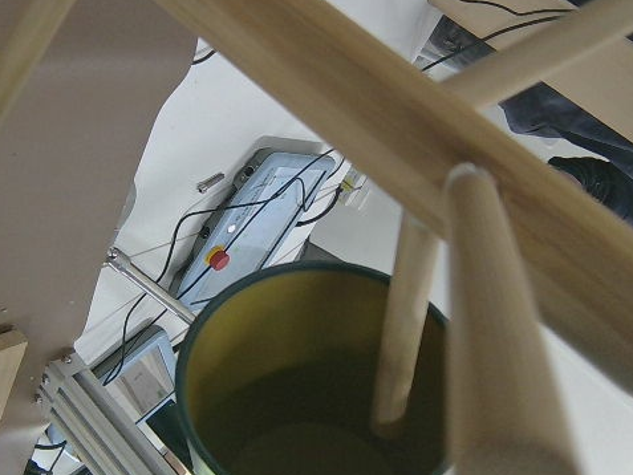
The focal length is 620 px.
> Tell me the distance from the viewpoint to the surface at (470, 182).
Close to 109 mm.
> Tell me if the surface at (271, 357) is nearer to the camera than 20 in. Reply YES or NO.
YES
